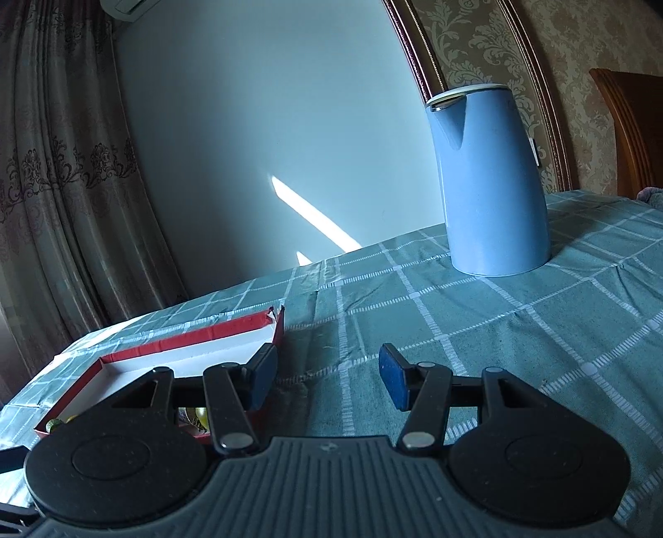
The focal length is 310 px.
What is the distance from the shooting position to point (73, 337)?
799 millimetres

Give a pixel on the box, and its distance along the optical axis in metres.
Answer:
(187,344), 0.369 metres

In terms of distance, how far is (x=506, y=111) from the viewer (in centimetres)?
27.5

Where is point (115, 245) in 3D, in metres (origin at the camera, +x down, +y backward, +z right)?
(-0.129, -1.080, -0.899)

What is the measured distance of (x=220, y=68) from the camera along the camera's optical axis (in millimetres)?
969

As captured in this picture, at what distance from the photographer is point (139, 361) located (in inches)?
14.82

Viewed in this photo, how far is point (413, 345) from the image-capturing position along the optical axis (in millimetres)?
267

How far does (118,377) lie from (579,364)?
548 millimetres

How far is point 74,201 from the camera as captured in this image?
0.85 meters

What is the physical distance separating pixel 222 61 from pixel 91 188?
759mm

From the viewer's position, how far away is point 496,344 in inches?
8.85

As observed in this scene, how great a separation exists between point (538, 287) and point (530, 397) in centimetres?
27.4

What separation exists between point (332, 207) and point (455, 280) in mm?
760

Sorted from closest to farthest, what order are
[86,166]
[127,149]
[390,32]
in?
[390,32], [86,166], [127,149]

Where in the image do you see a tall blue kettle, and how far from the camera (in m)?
(489,186), 0.307 m

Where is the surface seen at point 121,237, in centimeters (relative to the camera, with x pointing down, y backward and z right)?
(-16.6, -111.4, -89.1)

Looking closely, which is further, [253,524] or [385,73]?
[385,73]

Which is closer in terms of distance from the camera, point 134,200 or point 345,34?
point 345,34

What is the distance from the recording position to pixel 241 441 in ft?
0.18
